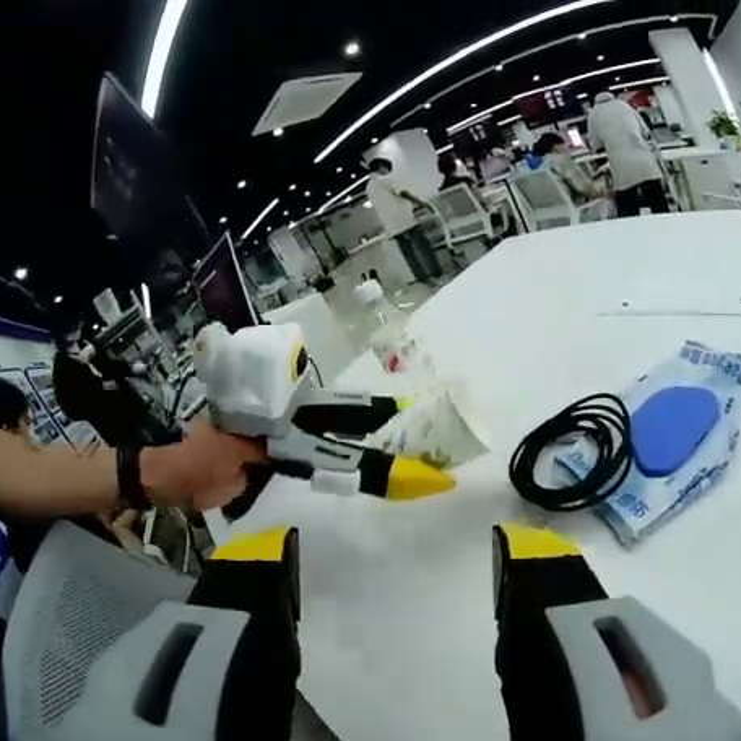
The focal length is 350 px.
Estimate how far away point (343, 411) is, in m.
0.28
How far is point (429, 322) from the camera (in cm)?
71.1
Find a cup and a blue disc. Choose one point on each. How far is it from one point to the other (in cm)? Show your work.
Cup: at (441, 431), depth: about 22.5 cm
Blue disc: at (675, 418), depth: about 21.9 cm
Difference in the image plane: about 20.7 cm
Depth difference = 22.5 - 21.9 = 0.6 cm
Distance = sqrt(difference in the image plane^2 + depth difference^2) = sqrt(20.7^2 + 0.6^2) = 20.7 cm
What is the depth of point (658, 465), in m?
0.20
